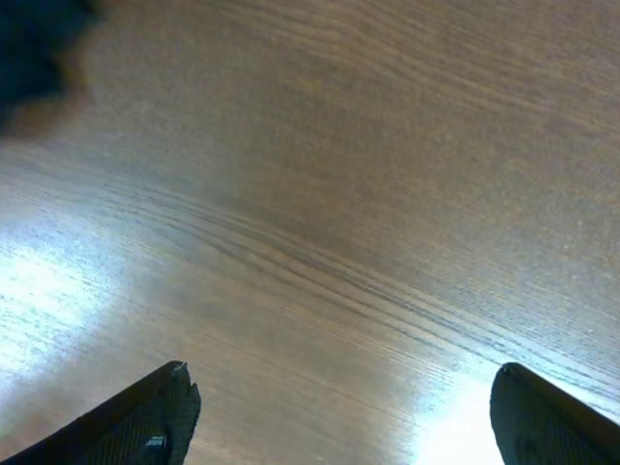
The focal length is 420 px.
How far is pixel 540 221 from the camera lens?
0.906ft

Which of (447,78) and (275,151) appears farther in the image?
(275,151)

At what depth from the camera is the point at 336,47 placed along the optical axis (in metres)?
0.285

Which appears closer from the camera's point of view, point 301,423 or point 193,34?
point 193,34

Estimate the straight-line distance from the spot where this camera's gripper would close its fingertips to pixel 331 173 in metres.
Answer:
0.221

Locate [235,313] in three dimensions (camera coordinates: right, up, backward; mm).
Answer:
(-58, -64, -338)

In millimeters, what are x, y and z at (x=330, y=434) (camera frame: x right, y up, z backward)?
(17, -165, -341)

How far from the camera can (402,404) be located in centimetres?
32.3

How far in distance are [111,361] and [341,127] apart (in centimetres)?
27.8

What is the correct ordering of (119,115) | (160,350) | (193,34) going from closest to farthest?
(193,34) < (119,115) < (160,350)

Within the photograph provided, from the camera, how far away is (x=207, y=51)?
305 mm

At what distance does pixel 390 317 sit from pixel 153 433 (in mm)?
251

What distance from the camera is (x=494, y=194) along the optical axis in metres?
0.280

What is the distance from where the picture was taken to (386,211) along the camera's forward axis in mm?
298

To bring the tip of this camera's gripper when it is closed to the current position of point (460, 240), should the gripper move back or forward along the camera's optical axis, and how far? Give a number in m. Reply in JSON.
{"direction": "forward", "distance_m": 0.196}

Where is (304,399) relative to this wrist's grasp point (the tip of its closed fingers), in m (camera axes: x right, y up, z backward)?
(-0.011, -0.101, -0.245)

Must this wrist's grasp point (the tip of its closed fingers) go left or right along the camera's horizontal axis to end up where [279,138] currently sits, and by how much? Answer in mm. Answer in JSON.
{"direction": "left", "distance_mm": 29}

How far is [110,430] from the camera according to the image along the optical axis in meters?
0.065

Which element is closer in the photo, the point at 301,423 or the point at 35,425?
the point at 301,423

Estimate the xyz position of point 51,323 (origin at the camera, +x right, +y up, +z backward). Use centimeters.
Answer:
(-22.3, -7.9, -37.8)

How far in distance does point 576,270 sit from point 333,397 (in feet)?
0.671

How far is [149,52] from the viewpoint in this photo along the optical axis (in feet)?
1.033

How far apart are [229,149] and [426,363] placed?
219 mm

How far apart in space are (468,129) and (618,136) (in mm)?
96

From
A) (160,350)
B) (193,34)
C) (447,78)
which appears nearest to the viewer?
(447,78)

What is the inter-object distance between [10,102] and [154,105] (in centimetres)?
12.2

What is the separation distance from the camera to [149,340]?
36.1 cm
